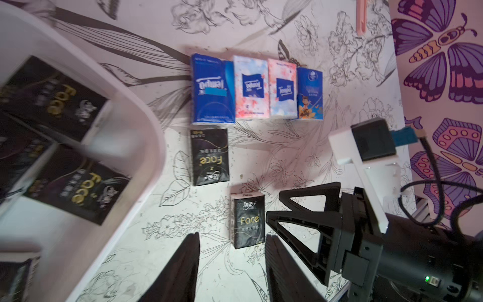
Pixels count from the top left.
Operator: The white storage box at pixel x=74, y=243 right of the gripper? True or false?
Robot: false
Operator: The blue packet at pixel x=213, y=78 closer than 12 centimetres to the fingertips? True or false?
Robot: false
Operator: camera image wise should i go up or down to be aiming at the white storage box at pixel x=74, y=243
Robot: down
Operator: how far forward must the claw go to be level with the white storage box at pixel x=74, y=243
Answer in cm. Roughly is fine. Spell it out.
Robot: five centimetres
